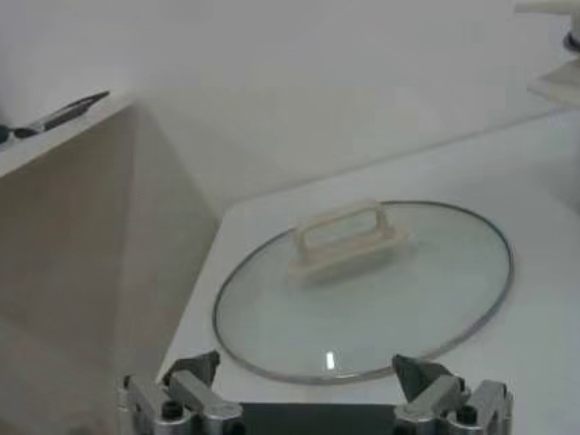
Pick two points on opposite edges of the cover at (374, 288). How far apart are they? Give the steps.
Real size: about 27.1 cm
Edges: (216, 337), (510, 247)
Size in pixels = sqrt((510 - 216)^2 + (337 - 247)^2) = 307 px
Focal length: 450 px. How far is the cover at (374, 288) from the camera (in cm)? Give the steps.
Depth = focal length * real size / size in pixels = 450 * 27.1 / 307 = 39.7 cm
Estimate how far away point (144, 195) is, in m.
0.721
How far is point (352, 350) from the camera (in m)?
0.338
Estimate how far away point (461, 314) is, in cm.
33.8
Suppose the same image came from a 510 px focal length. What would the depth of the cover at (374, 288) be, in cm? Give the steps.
Depth = focal length * real size / size in pixels = 510 * 27.1 / 307 = 45.0 cm
